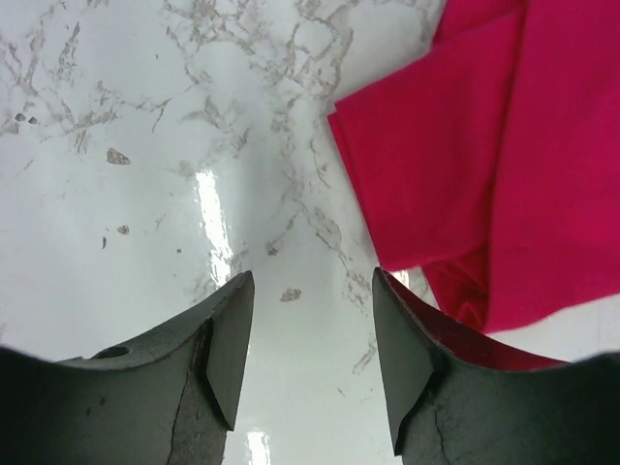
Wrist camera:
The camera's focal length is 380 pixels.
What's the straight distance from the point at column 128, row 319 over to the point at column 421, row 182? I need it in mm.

Looks like 156 millimeters.

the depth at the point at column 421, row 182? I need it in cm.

I'd estimate 17.0 centimeters.

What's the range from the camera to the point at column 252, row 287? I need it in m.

Looks like 0.147 meters.

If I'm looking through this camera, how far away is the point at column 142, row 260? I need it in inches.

The depth is 7.2 inches.

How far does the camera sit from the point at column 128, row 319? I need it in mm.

187 millimeters, roughly.

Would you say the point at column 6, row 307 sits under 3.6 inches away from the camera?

No.

